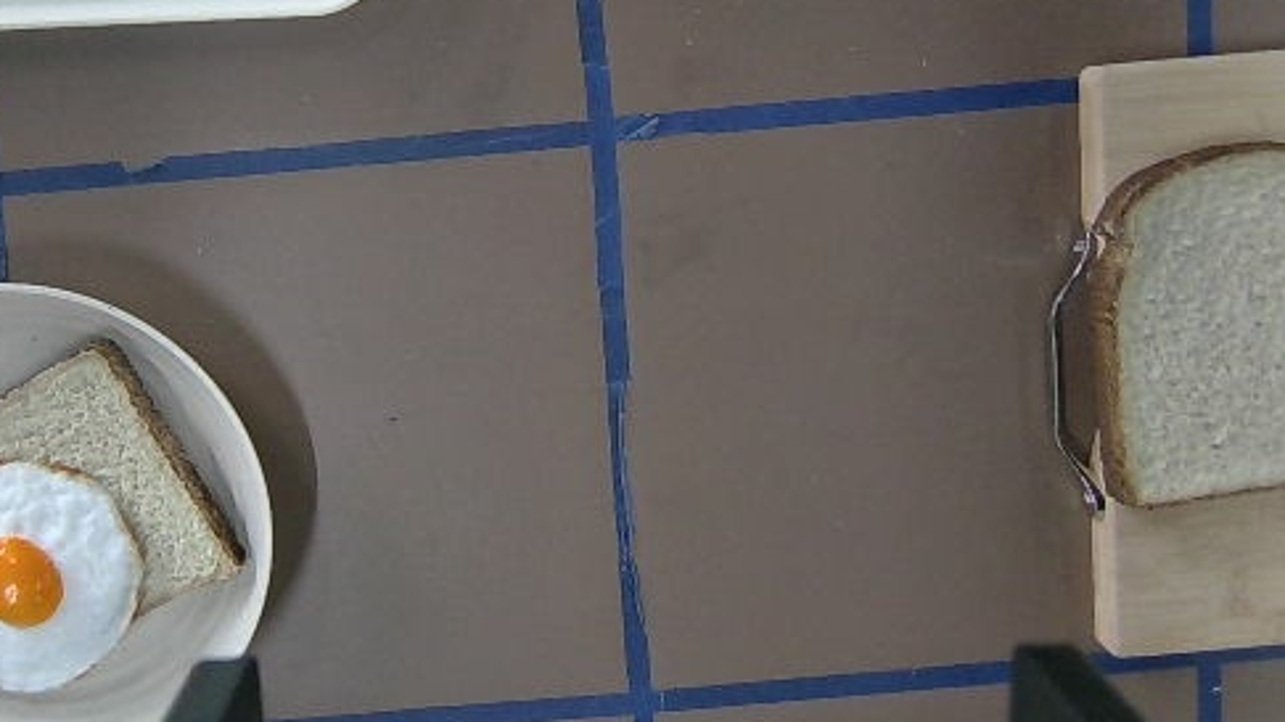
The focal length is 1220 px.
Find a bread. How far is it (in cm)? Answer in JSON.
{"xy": [1233, 263], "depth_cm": 46.2}
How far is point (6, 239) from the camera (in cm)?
48.8
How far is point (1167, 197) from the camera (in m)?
0.459
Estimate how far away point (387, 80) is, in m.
0.481
